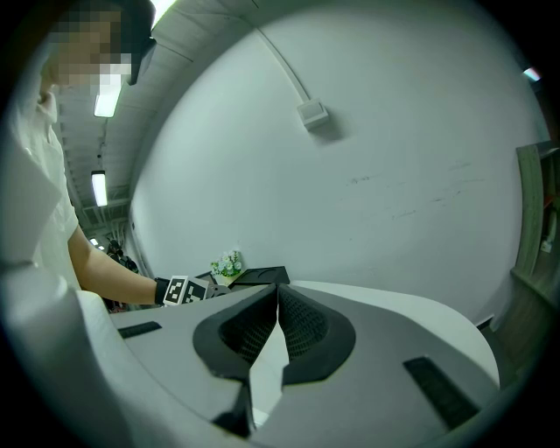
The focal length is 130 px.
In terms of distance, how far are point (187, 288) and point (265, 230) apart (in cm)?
36.6

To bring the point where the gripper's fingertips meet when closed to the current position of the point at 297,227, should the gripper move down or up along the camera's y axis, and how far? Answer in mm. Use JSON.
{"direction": "up", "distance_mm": 37}

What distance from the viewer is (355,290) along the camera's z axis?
1.215ft

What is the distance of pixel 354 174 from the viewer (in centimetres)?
37.1

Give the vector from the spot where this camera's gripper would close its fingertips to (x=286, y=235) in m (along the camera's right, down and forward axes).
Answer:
(0.028, -0.002, 0.405)

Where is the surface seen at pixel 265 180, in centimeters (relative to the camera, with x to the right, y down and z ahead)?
(-6.0, -16.2, 49.7)

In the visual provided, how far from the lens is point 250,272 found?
56.9 cm

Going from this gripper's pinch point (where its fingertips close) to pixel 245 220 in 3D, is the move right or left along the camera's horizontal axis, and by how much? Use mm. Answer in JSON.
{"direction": "left", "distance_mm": 152}

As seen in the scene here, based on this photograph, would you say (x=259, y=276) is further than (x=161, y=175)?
No

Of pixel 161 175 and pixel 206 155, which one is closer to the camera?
pixel 206 155

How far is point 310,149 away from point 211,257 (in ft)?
2.583

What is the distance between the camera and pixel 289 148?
43.3cm

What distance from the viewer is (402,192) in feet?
1.048

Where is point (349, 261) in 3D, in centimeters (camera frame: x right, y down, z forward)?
(24.2, 13.7, 43.0)

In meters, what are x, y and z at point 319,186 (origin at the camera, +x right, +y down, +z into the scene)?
(0.128, -0.119, 0.423)

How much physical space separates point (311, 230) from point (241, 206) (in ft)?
1.047

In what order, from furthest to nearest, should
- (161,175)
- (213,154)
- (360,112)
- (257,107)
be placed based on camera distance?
(161,175) → (213,154) → (257,107) → (360,112)

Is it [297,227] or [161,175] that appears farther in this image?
[161,175]

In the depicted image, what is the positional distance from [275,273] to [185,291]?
1.121ft

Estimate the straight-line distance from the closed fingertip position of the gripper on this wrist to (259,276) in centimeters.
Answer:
45.1

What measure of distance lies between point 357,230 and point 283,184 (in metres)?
0.304

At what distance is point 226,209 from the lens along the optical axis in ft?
2.006

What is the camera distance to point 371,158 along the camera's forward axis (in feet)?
1.110

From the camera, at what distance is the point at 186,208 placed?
76.2cm

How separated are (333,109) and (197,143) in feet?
2.322

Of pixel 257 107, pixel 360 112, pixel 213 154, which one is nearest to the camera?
pixel 360 112

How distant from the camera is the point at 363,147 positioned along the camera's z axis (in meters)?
0.339
